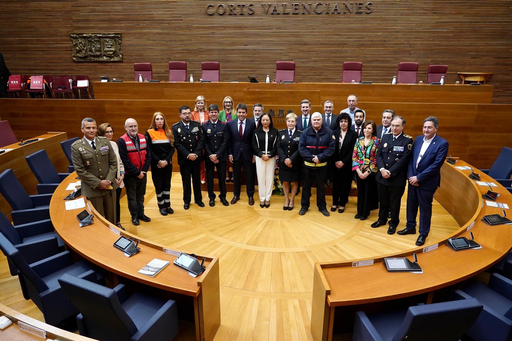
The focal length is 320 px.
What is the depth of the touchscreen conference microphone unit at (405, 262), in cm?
244.7
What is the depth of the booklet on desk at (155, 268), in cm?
244.5
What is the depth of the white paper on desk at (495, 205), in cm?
351.6
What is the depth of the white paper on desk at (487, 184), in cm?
408.2
